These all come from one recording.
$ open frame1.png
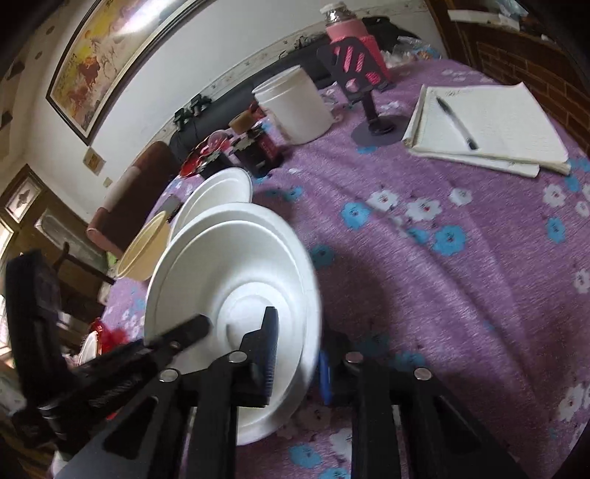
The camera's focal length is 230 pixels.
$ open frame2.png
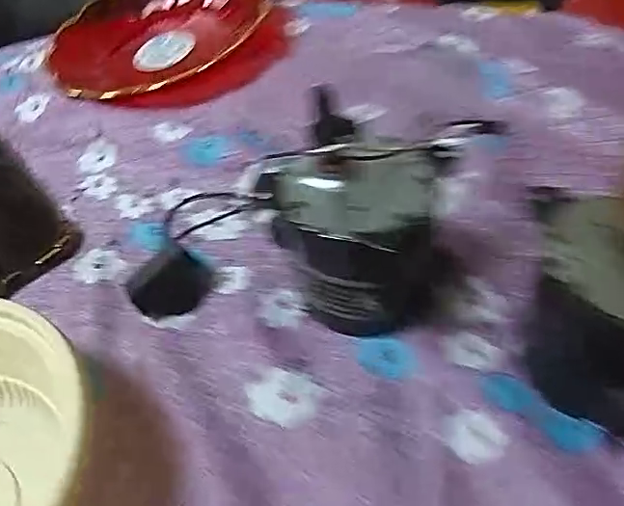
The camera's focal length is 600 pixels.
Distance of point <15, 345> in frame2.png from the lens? 19.4 centimeters, roughly.
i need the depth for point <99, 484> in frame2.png About 19.0 centimeters.
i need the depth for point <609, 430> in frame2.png Depth: 19.2 centimeters.
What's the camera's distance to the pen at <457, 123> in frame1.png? Somewhere near 16.1 centimeters.
